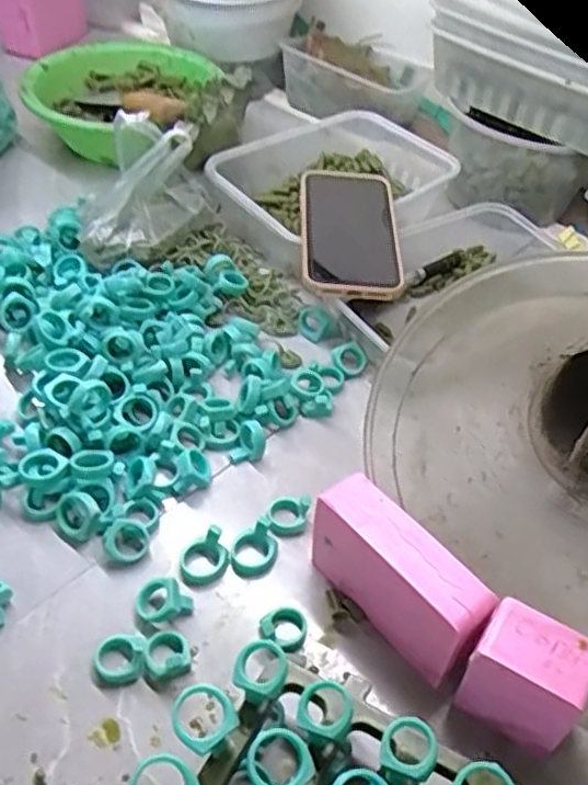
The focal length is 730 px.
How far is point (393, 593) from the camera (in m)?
0.39
